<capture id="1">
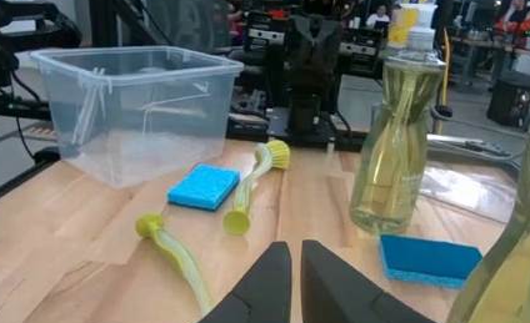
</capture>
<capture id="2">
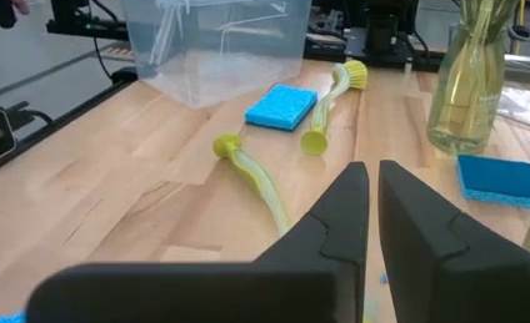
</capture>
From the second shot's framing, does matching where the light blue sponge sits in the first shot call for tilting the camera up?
yes

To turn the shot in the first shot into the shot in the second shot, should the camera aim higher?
no

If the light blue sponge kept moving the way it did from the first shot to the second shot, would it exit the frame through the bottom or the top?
the top

